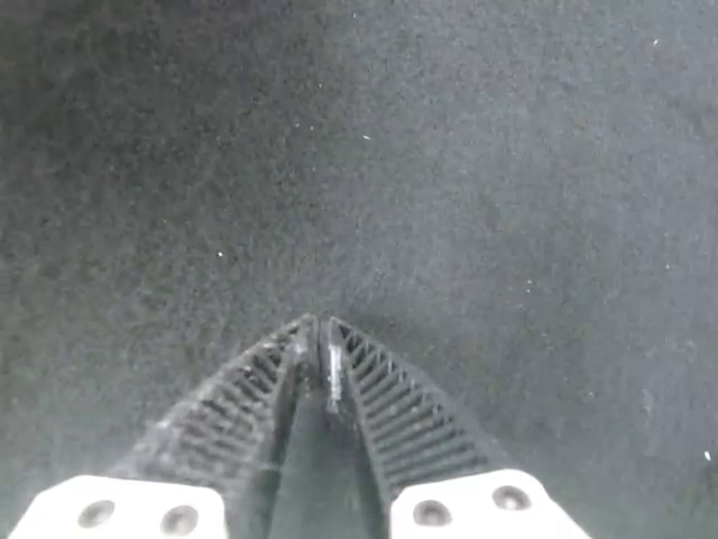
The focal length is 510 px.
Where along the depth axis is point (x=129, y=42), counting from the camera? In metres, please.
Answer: 0.140
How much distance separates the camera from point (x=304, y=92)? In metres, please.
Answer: 0.149
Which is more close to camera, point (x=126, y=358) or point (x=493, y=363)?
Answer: point (x=126, y=358)
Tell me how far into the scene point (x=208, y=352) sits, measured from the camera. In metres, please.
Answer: 0.136
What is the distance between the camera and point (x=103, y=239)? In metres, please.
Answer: 0.133
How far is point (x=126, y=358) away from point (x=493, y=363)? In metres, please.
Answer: 0.103
